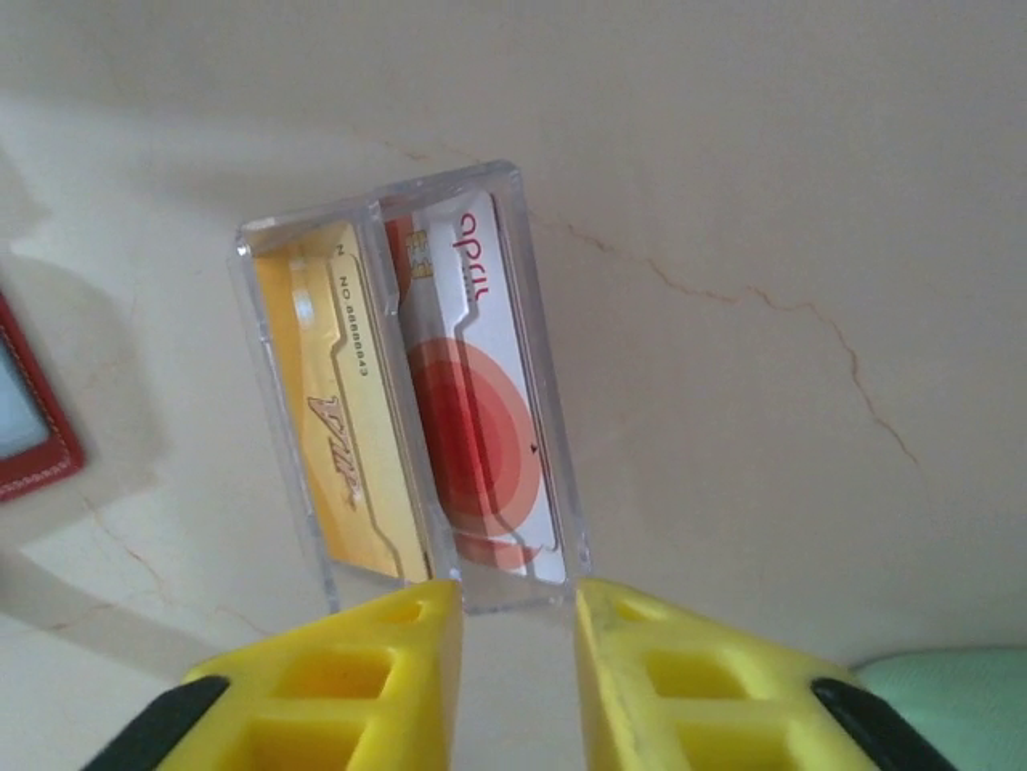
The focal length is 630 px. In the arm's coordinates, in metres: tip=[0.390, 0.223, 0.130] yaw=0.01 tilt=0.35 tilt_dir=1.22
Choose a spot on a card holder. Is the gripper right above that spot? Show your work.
Card holder: at (40, 450)
Spot straight below the gripper: (486, 488)
Error right in the image: about -0.132 m
Error up in the image: about 0.000 m
Image right, in the arm's axes = (cos(yaw), sin(yaw)) = (cos(0.01), sin(0.01)) = (1.000, 0.010)
Image up, in the arm's axes = (-sin(yaw), cos(yaw)) = (-0.010, 1.000)
Move = error right * image right + error up * image up = -0.132 * (1.000, 0.010) + 0.000 * (-0.010, 1.000) = (-0.132, -0.001) m
Goal = tip + move = (0.390, 0.223) + (-0.132, -0.001) = (0.258, 0.222) m
Length of the move = sqrt((-0.132)^2 + (-0.001)^2) = 0.132 m
Lined up (within 0.02 m)? 0.132 >= 0.02, so no
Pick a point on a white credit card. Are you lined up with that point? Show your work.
White credit card: at (458, 322)
Spot straight below the gripper: (486, 488)
Error right in the image: about -0.007 m
Error up in the image: about 0.040 m
Image right, in the arm's axes = (cos(yaw), sin(yaw)) = (cos(0.01), sin(0.01)) = (1.000, 0.010)
Image up, in the arm's axes = (-sin(yaw), cos(yaw)) = (-0.010, 1.000)
Move = error right * image right + error up * image up = -0.007 * (1.000, 0.010) + 0.040 * (-0.010, 1.000) = (-0.007, 0.040) m
Goal = tip + move = (0.390, 0.223) + (-0.007, 0.040) = (0.383, 0.263) m
Length of the move = sqrt((-0.007)^2 + 0.040^2) = 0.041 m
Lined up (within 0.02 m)? 0.041 >= 0.02, so no
